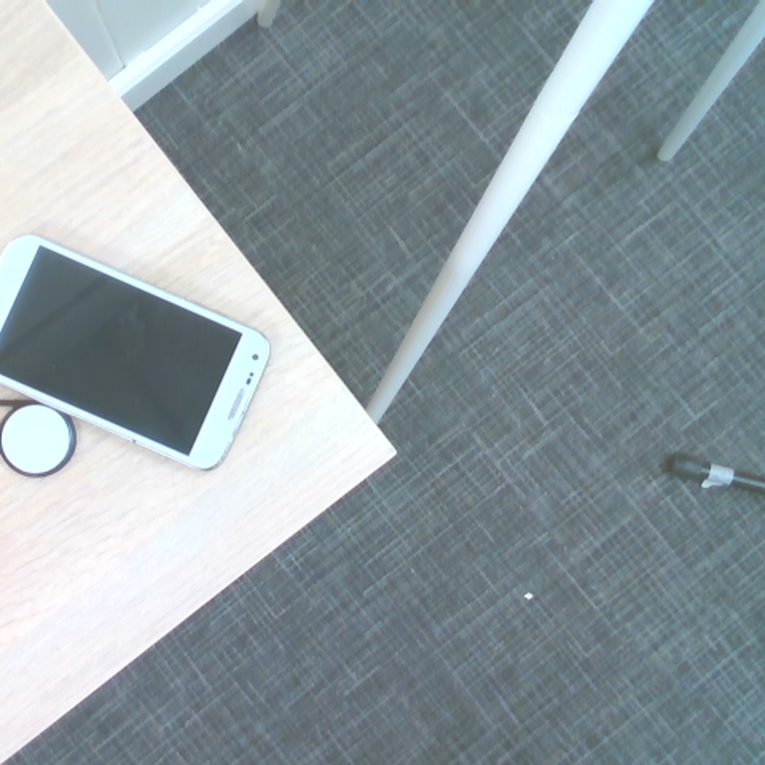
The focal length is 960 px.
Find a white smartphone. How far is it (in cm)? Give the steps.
Position in the image: (118, 353)
Edges: (85, 419), (144, 283)
Apparent size = √((144 - 85)² + (419 - 283)²) = 148 px
Actual size ≈ 6.6 cm
Depth = focal length × actual size / apparent size = 960 × 6.6 / 148 = 42.8 cm
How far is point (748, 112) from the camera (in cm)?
116.4
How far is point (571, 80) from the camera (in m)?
0.406
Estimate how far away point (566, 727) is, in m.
1.116
